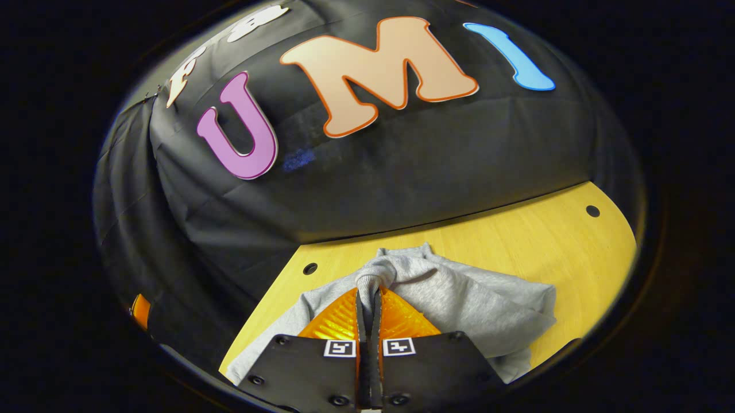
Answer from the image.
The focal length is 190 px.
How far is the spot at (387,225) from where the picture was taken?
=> 525 mm
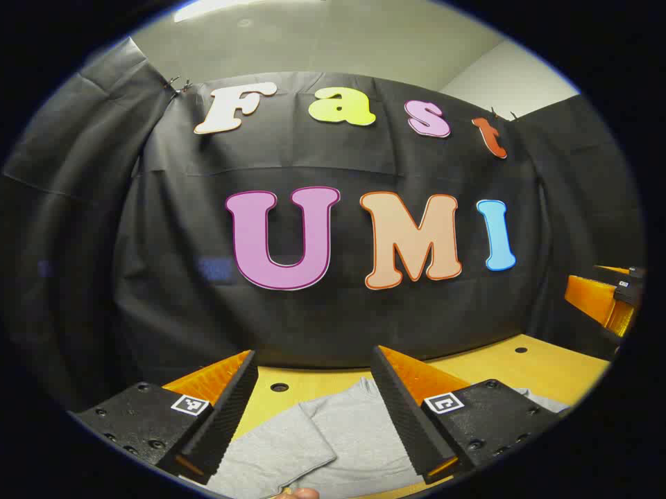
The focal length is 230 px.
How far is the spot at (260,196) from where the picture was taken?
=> 592 mm
